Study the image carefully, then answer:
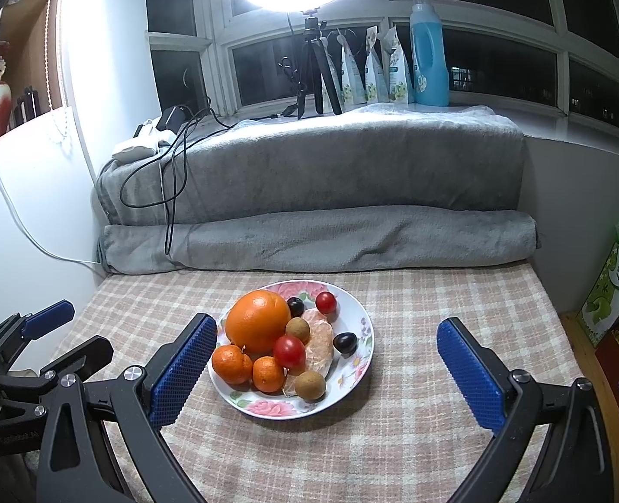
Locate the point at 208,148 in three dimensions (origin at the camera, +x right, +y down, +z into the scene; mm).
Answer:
(-160, -159, 374)

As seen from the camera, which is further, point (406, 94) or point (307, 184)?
point (406, 94)

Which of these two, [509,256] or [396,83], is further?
[396,83]

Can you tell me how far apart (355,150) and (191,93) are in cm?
93.6

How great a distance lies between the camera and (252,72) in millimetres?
962

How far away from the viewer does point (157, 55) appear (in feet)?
2.02

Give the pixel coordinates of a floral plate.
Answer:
(360, 330)

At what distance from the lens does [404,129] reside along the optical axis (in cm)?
30.7

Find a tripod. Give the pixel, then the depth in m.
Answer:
(316,77), 0.439 m

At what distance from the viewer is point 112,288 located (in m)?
0.44

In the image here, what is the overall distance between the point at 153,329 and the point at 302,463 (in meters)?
0.29

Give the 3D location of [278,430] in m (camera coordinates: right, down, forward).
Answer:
(-0.032, 0.170, 0.211)

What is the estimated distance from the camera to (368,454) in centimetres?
17.8

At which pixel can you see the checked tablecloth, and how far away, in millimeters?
(366, 445), 186 millimeters

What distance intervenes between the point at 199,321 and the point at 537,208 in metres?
0.48

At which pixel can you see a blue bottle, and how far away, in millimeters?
[429,56], 453 millimeters

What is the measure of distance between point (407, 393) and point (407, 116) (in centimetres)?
34.7

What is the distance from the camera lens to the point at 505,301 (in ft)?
0.90

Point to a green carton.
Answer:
(613, 289)

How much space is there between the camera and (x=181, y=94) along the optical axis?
2.703ft

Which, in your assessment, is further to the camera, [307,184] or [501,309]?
[307,184]

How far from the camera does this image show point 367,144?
0.33 m
